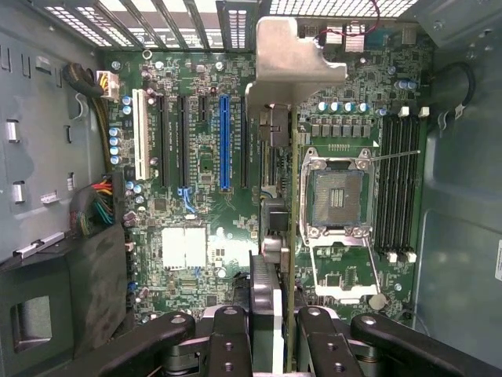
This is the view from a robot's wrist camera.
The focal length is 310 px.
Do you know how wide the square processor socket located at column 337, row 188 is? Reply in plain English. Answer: 5.0 cm or so.
